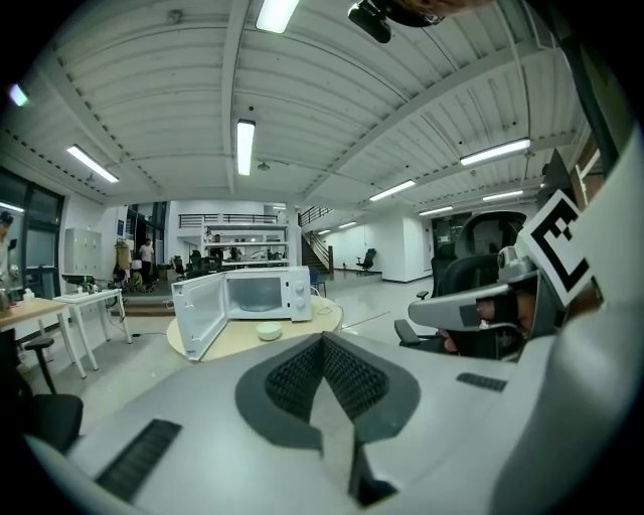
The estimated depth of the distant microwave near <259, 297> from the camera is 0.80m.
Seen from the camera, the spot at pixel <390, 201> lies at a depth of 4.71m.
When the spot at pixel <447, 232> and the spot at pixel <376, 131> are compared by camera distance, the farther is the spot at pixel <447, 232>.
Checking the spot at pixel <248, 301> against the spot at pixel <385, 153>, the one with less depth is the spot at pixel <248, 301>.
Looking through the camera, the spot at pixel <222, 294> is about 0.66m away.
